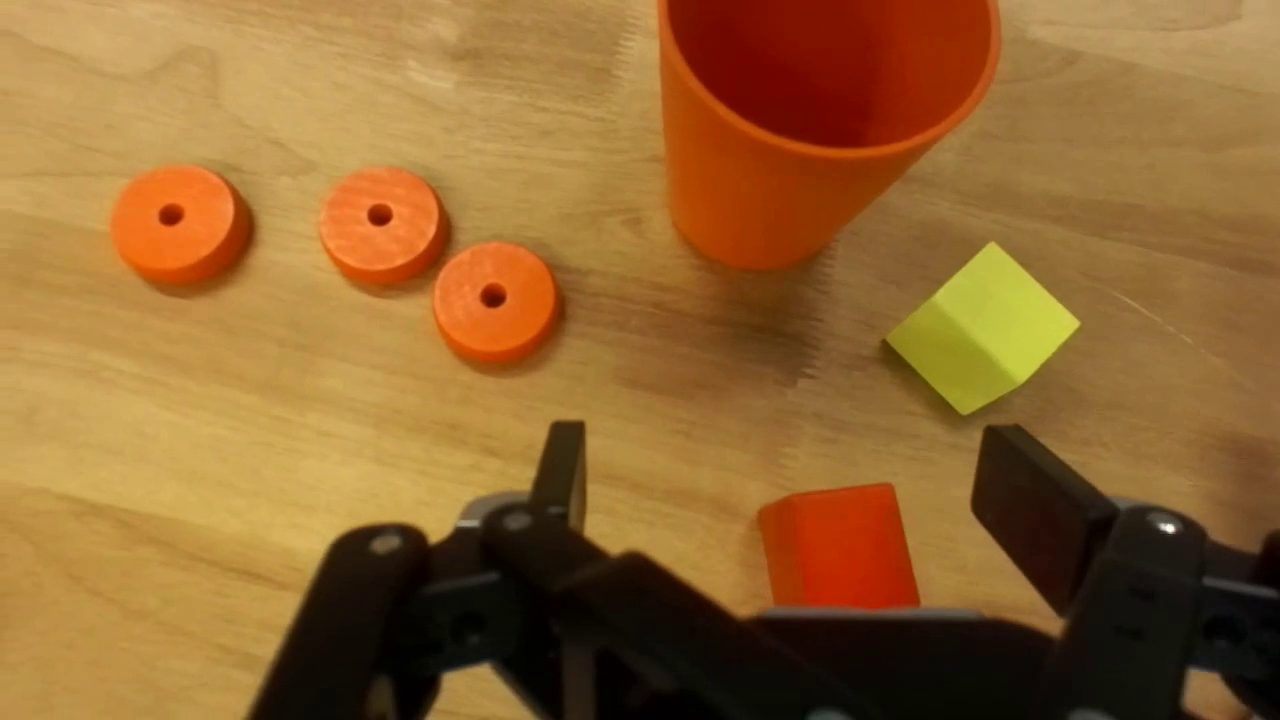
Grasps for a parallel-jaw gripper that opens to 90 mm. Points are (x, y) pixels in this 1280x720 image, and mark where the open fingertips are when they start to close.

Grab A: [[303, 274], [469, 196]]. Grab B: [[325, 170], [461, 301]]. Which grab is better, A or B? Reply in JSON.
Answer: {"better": "A", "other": "blocked"}

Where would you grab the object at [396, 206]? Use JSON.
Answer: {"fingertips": [[296, 275], [474, 191]]}

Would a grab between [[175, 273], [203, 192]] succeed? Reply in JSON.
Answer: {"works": false, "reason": "too_narrow"}

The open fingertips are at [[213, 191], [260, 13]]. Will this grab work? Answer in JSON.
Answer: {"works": false, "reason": "finger_hits_object"}

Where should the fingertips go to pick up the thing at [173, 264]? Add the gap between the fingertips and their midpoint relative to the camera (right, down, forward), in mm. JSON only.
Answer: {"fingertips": [[109, 298], [264, 168]], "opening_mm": 58, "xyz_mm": [-137, -40, 222]}

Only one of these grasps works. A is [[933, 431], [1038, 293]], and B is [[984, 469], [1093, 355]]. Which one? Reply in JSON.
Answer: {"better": "A", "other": "slips"}

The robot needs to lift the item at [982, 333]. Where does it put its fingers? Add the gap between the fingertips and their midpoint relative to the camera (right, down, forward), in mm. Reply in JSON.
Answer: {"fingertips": [[891, 437], [1021, 241]], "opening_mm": 82, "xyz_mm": [98, -9, 227]}

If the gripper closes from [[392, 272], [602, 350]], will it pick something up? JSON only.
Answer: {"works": false, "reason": "blocked"}

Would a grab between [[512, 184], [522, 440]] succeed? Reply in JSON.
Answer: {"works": true}

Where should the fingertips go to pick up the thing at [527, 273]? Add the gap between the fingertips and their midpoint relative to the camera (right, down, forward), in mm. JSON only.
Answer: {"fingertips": [[490, 192], [508, 432]], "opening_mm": 78, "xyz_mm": [-44, -17, 223]}

